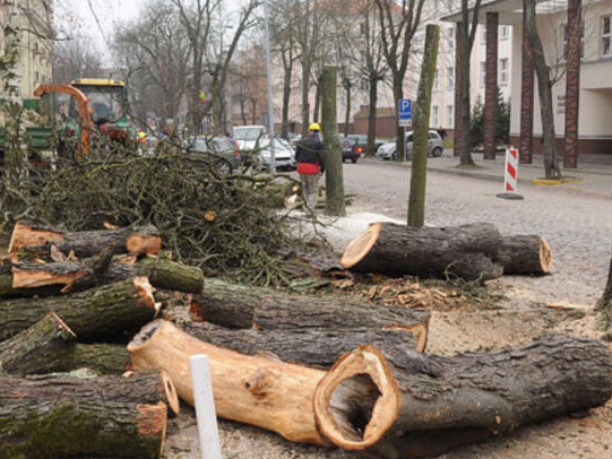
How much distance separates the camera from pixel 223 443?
164 inches

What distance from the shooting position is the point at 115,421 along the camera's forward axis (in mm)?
3877

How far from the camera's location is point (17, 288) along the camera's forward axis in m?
5.93

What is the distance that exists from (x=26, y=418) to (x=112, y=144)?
658 centimetres

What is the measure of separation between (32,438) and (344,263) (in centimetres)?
437

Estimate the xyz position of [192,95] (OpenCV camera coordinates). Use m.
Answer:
(-7.33, -8.69, 49.91)

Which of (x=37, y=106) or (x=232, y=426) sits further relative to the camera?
(x=37, y=106)

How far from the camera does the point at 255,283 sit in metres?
7.81

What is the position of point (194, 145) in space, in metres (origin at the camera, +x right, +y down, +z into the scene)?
(-1.37, -1.03, 9.46)

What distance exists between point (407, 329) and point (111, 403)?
2076 millimetres

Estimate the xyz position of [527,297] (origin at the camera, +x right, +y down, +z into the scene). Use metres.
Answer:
(2.17, 0.67, 7.57)

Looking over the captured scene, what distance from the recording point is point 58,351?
15.7 ft

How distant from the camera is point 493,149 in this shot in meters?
36.7

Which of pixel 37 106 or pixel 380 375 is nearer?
pixel 380 375

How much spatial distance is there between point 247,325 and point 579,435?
256cm

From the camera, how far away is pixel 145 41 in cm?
5471

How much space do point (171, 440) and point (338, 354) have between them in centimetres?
109

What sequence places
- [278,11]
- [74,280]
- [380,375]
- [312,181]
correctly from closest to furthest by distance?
[380,375]
[74,280]
[312,181]
[278,11]

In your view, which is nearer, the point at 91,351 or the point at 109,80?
the point at 91,351

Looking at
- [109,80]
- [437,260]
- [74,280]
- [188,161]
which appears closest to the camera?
[74,280]

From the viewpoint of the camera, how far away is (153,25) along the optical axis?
1790 inches

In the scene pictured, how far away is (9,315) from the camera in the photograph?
563 cm

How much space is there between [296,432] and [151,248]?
3.86 metres
